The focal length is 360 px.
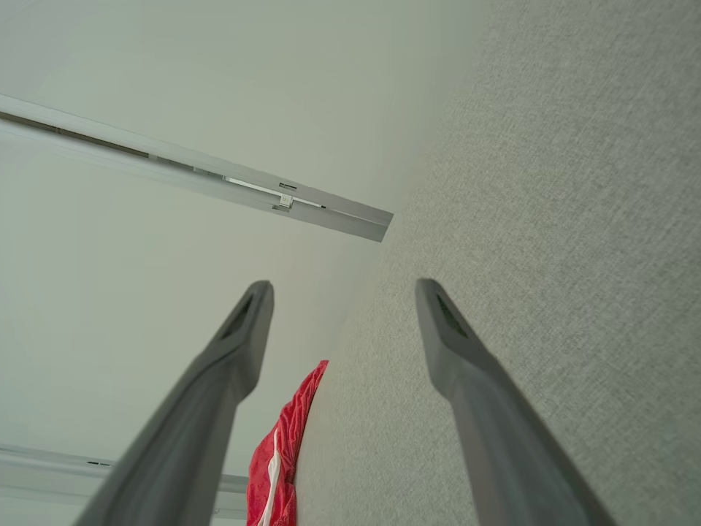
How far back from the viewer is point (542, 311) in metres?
0.193

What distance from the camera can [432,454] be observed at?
9.71 inches

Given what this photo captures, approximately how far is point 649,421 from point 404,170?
64.8 cm

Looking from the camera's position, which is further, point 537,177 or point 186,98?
point 186,98

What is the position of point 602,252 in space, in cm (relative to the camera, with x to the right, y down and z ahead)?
(11.6, -0.5, 17.0)

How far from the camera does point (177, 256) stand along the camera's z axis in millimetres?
784

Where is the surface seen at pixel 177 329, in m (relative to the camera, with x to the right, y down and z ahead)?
(-0.434, 0.169, 0.881)

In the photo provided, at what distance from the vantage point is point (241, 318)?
0.094m

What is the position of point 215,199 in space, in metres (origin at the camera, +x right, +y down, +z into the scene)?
(-0.280, -0.133, 0.733)

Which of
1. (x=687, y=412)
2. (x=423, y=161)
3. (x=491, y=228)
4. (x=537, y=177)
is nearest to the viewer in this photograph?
(x=687, y=412)

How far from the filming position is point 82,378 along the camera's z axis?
92.2cm

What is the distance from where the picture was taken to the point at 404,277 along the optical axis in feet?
1.172

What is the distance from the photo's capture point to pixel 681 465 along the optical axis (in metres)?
0.125

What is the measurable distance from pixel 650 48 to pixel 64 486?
166.3 centimetres

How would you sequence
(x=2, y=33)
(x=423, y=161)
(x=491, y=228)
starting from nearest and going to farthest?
1. (x=491, y=228)
2. (x=423, y=161)
3. (x=2, y=33)

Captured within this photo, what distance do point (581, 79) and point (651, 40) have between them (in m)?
0.038

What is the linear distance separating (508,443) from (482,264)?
0.640 feet

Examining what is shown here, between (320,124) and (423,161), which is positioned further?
(320,124)

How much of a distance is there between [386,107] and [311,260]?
362 millimetres

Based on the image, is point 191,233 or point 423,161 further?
point 191,233

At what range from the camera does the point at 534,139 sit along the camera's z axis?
0.232m

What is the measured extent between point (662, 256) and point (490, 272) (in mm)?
97

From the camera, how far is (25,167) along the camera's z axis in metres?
0.648
